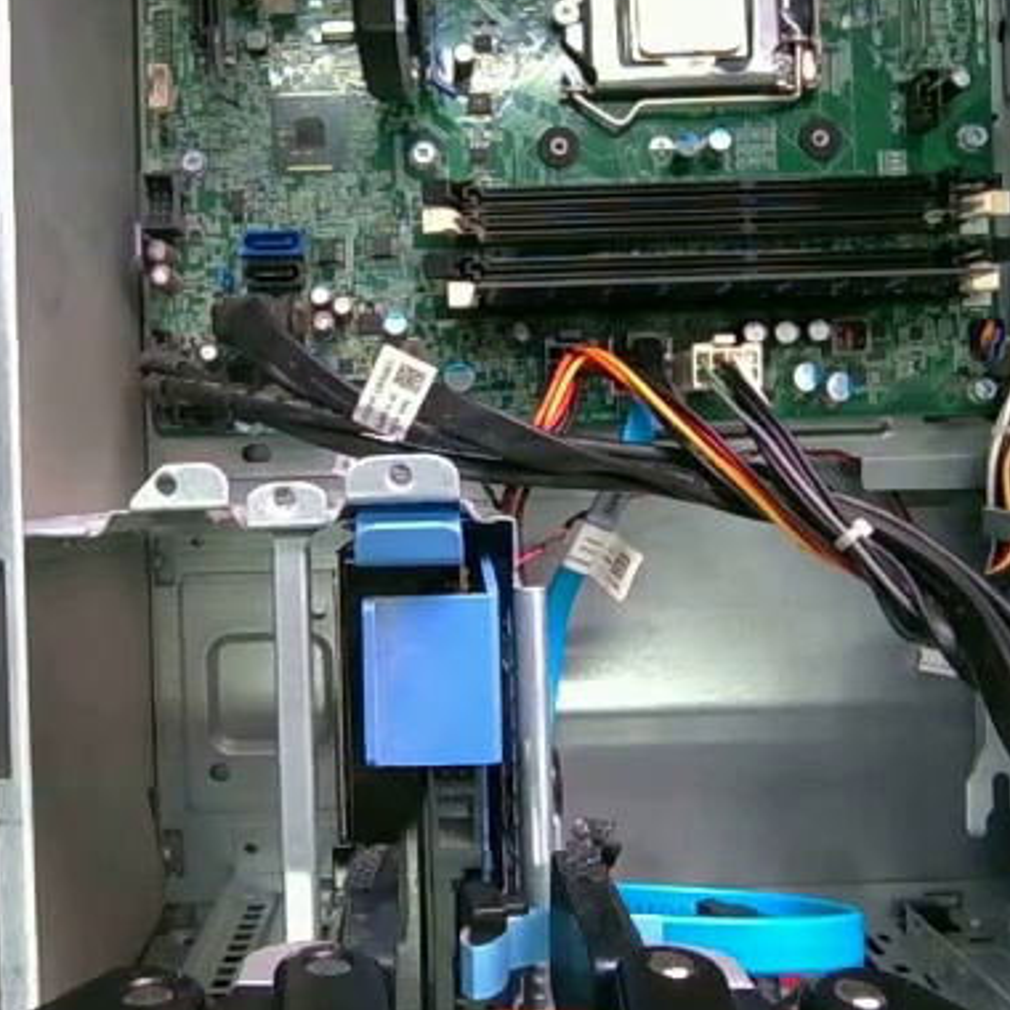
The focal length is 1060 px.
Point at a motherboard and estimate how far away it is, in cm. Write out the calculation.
Position in the image: (503, 97)
Edges: (142, 126), (992, 126)
Size in the image = 992 − 142 = 850 px
True size ≈ 24.4 cm
Distance from the camera = focal length × true size ÷ size in the image = 1060 × 24.4 ÷ 850 = 30.4 cm
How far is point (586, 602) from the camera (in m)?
0.319
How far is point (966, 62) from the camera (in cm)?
29.9
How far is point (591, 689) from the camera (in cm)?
31.9
